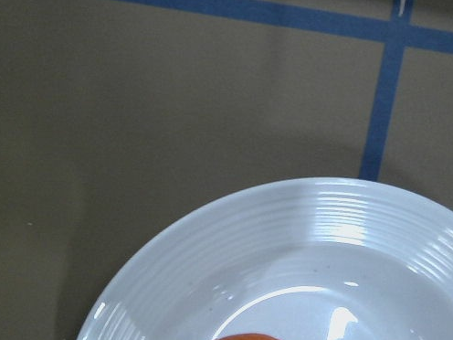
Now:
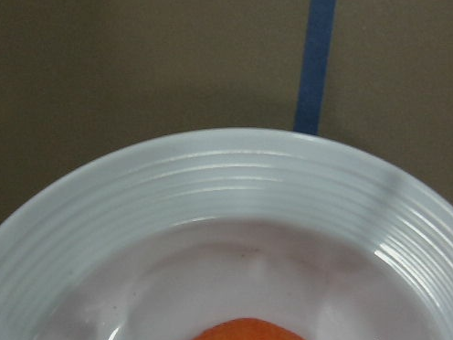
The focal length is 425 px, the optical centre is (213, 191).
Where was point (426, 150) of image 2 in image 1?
out of view
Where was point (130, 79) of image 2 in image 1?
[230, 125]
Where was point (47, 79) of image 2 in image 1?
[164, 122]
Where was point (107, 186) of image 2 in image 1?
[225, 217]
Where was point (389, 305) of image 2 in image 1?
[434, 315]
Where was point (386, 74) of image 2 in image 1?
[438, 126]
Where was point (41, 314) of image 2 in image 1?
[166, 311]
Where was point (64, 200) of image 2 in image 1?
[193, 226]
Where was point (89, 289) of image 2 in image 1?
[200, 292]
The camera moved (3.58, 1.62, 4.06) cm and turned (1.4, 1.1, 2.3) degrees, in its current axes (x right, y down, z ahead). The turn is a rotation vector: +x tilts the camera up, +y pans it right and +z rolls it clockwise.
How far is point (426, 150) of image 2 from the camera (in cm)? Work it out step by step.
Same point in image 1: out of view, so can't triangulate
Estimated depth ≈ 17.4 cm
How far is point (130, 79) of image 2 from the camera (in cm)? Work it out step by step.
Same point in image 1: (230, 125)
Lens distortion: small
Without the rotation = (230, 125) rotated by (-1.4, -1.1, -2.3) degrees = (219, 135)
Shift in x = 219 - 130 = 89 px
Pixels from centre = 219 - 213 = 6 px
Depth = (focal length × move right - pixels from centre × move ahead) / shift = (425 × 3.58 - 6 × 4.06) / 89 = (1521.5 - 24.36) / 89 = 1497.14 / 89 = 16.8 cm
